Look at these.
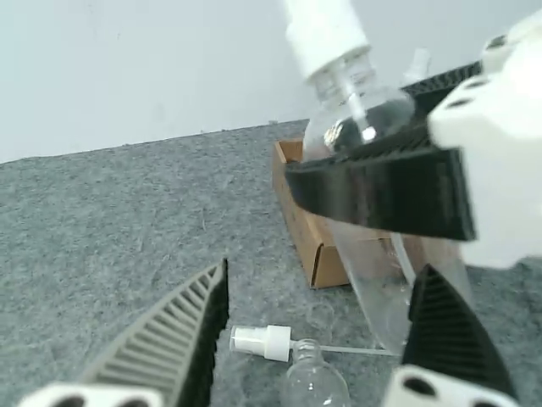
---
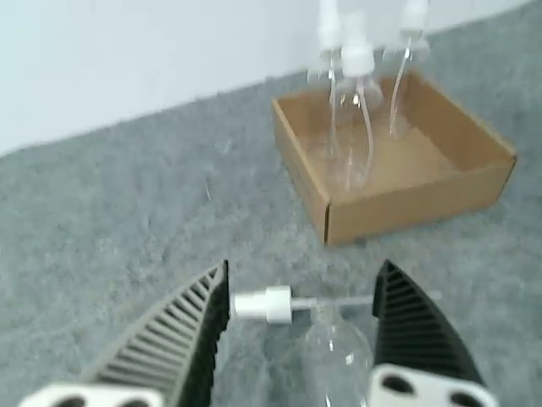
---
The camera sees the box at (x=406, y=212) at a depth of 0.262 m.
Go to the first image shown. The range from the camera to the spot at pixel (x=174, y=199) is 0.346 m.
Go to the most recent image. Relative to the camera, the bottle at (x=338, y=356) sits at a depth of 0.222 m.
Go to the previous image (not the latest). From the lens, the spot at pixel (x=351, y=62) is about 0.124 m away.
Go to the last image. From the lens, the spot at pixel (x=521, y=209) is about 0.272 m away.
